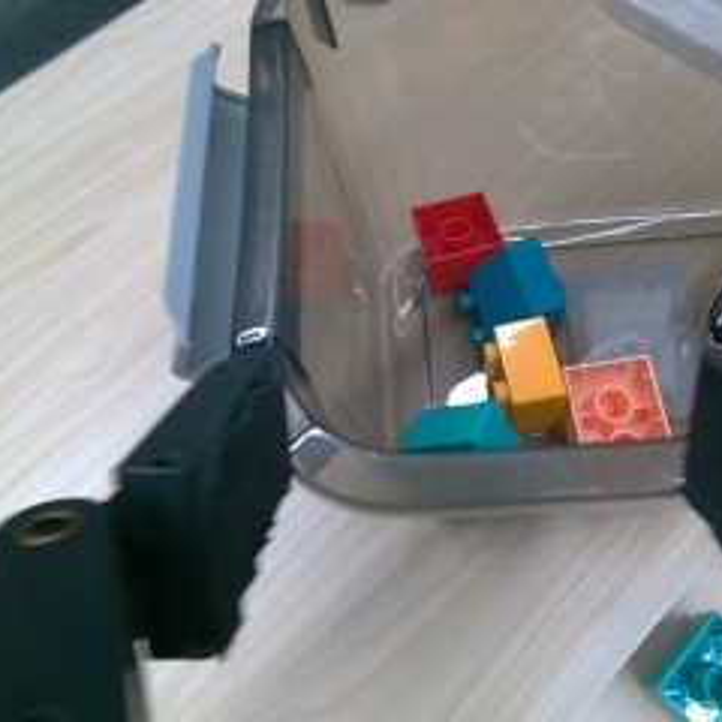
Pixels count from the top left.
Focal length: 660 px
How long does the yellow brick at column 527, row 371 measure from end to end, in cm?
4.1 cm

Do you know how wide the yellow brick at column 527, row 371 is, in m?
0.025 m

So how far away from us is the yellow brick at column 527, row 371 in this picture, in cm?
22.6 cm

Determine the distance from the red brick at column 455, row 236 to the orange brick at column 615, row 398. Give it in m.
0.092 m

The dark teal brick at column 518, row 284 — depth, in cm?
24.4 cm

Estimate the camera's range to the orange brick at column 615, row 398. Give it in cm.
23.4 cm

